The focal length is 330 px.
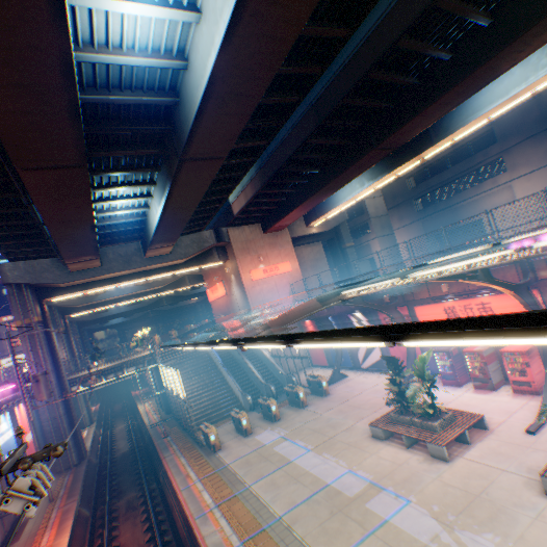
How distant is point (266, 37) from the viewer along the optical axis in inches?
352

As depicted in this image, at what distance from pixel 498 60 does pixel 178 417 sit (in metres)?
29.5

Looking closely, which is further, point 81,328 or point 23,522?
point 81,328

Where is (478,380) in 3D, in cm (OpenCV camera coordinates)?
(1027, 533, 1603)

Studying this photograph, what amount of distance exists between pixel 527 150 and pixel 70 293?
41.9 m

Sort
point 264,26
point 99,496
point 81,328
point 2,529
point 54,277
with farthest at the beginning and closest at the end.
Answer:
1. point 81,328
2. point 54,277
3. point 99,496
4. point 2,529
5. point 264,26

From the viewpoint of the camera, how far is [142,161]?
1648cm

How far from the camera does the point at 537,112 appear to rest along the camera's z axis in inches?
1149

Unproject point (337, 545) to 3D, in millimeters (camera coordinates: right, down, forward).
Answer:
(1843, 7777, 9194)

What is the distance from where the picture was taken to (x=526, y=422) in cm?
1210

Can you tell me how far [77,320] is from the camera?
56.7 m

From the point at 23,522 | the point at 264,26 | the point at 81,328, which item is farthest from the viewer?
the point at 81,328

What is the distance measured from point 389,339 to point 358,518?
985 centimetres

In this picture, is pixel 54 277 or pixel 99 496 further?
pixel 54 277

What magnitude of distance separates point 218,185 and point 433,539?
20.3 m

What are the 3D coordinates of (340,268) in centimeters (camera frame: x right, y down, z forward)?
(808, -51, 3943)

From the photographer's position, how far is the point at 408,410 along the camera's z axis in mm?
13733

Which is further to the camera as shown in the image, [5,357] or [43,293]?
[5,357]

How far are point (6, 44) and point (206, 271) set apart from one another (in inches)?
1342

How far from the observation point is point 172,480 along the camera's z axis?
1721 centimetres

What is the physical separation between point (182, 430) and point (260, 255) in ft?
54.4

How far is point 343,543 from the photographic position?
920cm

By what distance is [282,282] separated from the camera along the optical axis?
33.1 m
